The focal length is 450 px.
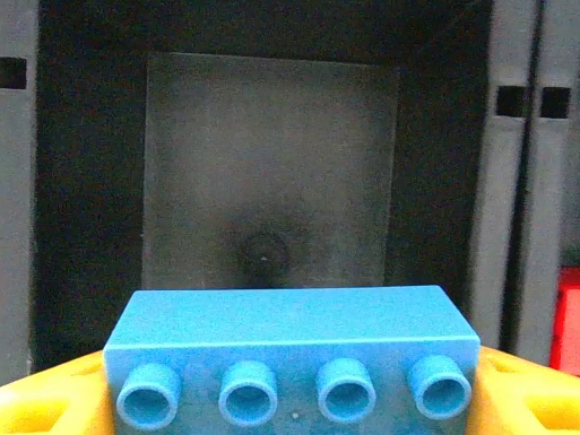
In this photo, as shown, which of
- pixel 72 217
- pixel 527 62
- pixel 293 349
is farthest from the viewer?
pixel 72 217

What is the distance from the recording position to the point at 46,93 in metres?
0.102

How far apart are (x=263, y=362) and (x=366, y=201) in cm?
11.4

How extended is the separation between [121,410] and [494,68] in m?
0.101

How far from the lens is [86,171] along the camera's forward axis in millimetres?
125

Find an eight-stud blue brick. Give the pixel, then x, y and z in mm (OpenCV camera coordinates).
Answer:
(291,351), at (0, 22, 73)

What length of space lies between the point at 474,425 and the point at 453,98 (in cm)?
8.0

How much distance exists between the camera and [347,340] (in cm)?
7.3

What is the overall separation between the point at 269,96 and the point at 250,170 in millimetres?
30

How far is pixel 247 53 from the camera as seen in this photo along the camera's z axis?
16.7cm

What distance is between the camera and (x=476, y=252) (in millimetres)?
104

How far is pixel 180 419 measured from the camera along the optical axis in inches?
3.00

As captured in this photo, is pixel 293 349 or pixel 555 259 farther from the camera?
pixel 555 259

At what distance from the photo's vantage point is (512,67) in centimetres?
9.8

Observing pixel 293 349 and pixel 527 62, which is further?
pixel 527 62

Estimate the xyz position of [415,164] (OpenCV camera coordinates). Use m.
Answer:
(0.042, -0.018, 0.149)

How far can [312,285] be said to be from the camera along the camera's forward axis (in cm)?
18.2

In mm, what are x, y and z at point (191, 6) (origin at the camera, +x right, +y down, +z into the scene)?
(-27, -58, 119)
